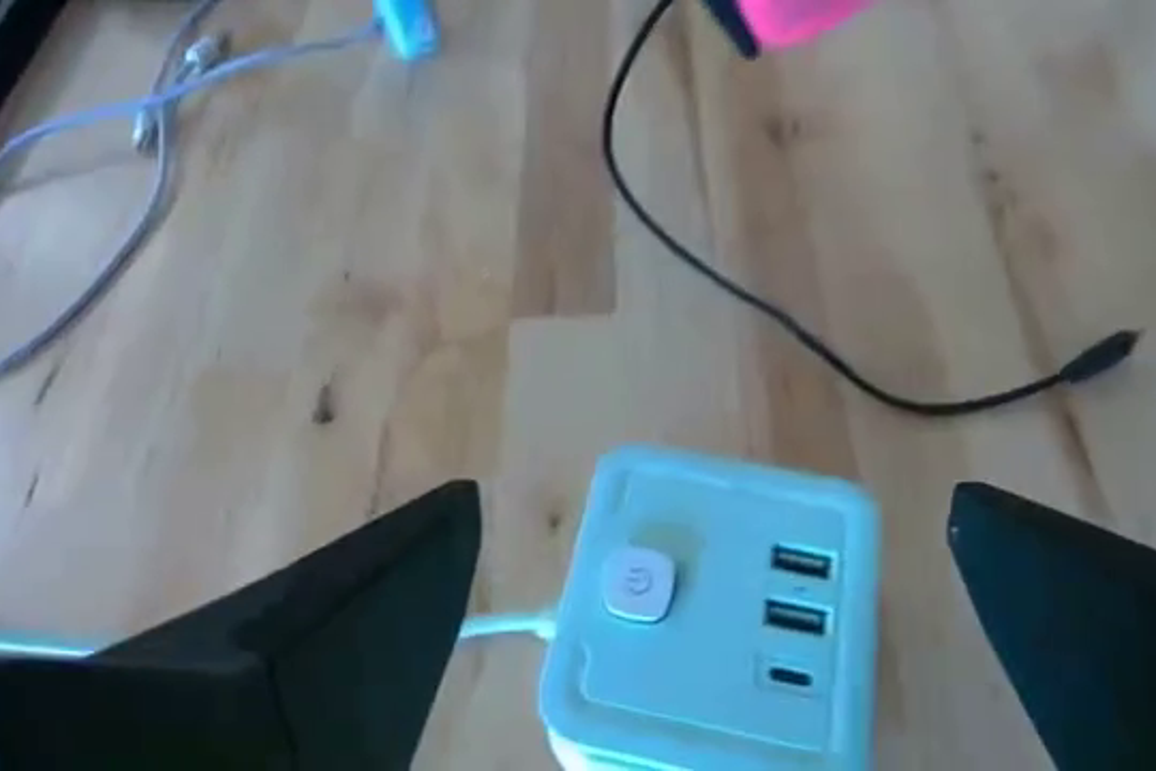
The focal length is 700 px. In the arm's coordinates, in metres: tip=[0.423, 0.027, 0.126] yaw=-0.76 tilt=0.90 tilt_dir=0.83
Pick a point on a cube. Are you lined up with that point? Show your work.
Cube: at (711, 605)
Where the gripper would land, going straight down: (699, 594)
Offset right in the image ≈ 0.002 m
Offset up in the image ≈ -0.002 m
Image right, in the arm's axes = (cos(yaw), sin(yaw)) = (cos(-0.76), sin(-0.76)) = (0.725, -0.689)
Image up, in the arm's axes = (-sin(yaw), cos(yaw)) = (0.689, 0.725)
Move = offset right × image right + offset up × image up = 0.002 × (0.725, -0.689) + (-0.002) × (0.689, 0.725) = (0.000, -0.003) m
New position = tip + move = (0.423, 0.027) + (0.000, -0.003) = (0.423, 0.024) m
Distance to move = √(0.000² + (-0.003)²) = 0.003 m
Lined up (within 0.02 m)? 0.003 < 0.02, so yes
